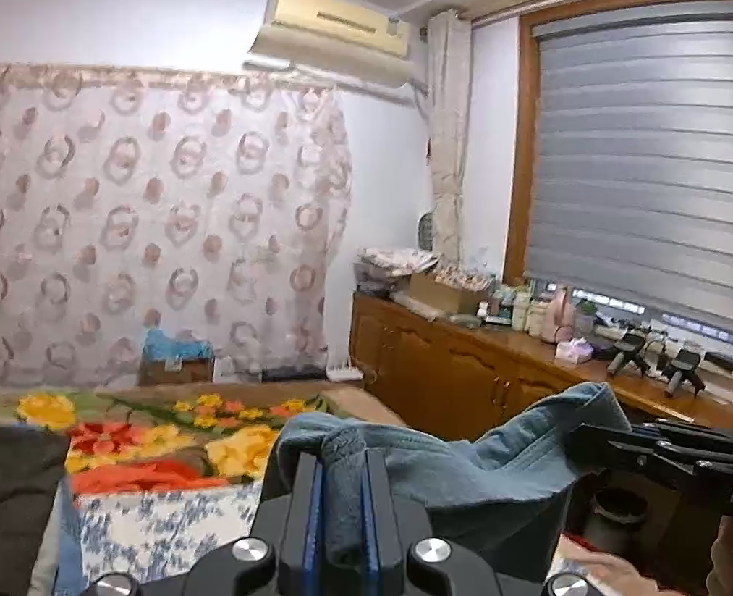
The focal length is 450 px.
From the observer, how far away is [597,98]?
1737 millimetres

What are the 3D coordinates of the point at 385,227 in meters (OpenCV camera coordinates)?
(0.111, -0.418, 2.595)

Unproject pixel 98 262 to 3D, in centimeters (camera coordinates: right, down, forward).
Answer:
(-122.7, -19.4, 178.6)

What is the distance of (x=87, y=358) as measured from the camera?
181.2 centimetres

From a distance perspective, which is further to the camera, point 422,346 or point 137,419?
point 422,346

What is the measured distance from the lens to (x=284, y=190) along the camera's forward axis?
2.20 meters

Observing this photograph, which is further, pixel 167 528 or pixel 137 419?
pixel 137 419

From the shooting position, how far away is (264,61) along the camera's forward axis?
201.9cm

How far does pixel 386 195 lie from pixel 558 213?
1015 mm

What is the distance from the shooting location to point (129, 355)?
6.329ft

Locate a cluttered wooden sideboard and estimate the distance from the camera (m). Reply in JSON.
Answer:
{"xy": [493, 361], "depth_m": 1.695}

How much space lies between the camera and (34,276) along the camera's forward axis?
161.1 cm

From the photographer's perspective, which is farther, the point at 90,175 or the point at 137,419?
the point at 90,175

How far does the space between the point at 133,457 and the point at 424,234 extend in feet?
6.66

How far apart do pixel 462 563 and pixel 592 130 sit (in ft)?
7.12

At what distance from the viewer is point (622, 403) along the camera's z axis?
4.001 feet

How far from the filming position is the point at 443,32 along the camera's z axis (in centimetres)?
216.8

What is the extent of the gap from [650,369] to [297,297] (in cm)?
171.1
